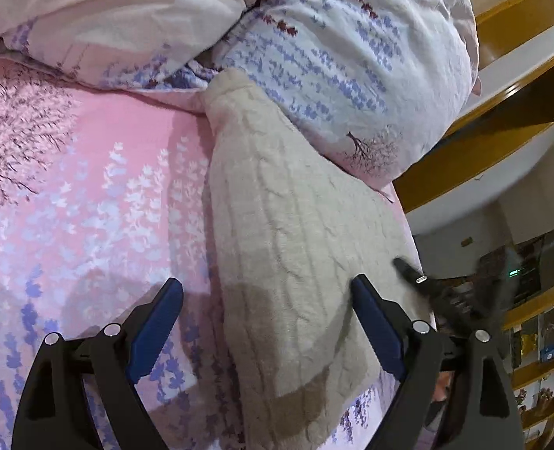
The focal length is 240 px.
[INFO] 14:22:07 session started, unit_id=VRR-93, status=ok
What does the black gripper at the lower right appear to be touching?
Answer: a beige piece of fabric
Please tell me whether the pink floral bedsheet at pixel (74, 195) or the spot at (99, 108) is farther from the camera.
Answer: the spot at (99, 108)
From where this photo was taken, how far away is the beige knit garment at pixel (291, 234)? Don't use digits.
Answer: eleven centimetres
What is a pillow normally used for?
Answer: It supports a person's head while they rest or sleep.
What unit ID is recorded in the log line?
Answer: VRR-93
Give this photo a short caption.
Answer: Robot grippers at work on a bed
